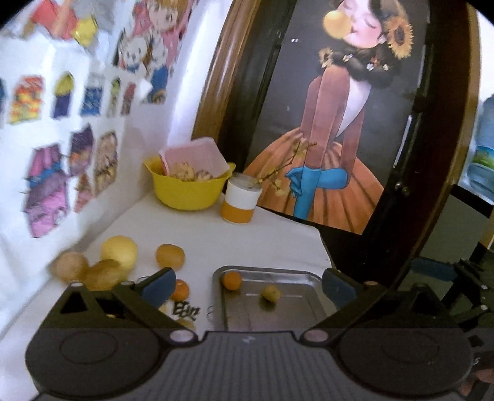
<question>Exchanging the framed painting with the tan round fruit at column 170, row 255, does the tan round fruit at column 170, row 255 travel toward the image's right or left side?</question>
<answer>Right</answer>
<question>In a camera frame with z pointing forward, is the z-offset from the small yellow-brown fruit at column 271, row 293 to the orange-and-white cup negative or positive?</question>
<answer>Positive</answer>
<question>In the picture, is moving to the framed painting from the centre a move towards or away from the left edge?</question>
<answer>Away from</answer>
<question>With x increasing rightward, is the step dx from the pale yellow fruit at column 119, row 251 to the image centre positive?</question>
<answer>Yes</answer>
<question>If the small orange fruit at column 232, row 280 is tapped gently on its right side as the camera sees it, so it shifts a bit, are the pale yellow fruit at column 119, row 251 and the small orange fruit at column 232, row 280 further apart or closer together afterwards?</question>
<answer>Closer together</answer>
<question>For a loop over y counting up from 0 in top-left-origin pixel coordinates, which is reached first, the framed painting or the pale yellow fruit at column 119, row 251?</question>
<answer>The framed painting</answer>
